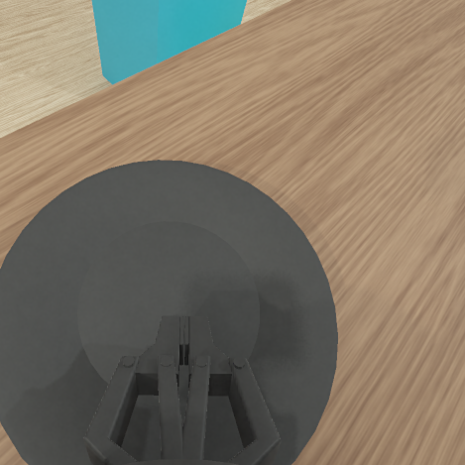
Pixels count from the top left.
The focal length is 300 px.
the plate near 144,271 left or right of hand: Left.
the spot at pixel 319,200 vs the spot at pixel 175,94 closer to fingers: The spot at pixel 319,200.
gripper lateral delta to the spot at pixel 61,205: Left 2.9 inches.
